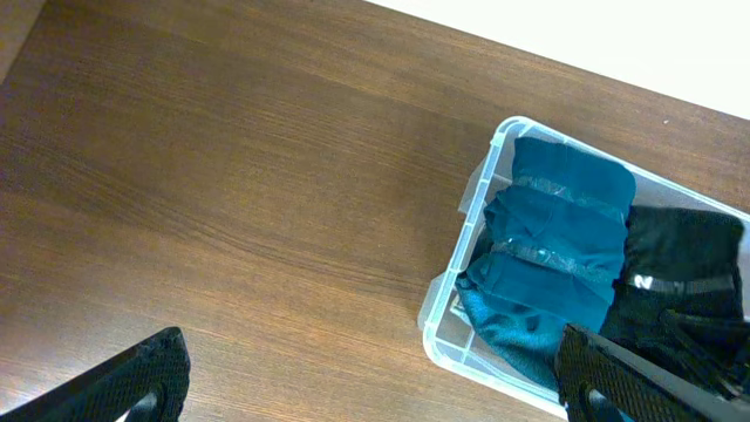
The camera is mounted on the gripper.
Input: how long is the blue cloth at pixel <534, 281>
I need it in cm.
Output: about 24.2 centimeters
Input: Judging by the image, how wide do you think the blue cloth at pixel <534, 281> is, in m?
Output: about 0.128 meters
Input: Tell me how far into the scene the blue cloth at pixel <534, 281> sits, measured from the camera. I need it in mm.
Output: about 378 millimeters
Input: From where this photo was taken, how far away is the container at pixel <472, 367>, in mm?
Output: about 369 millimeters
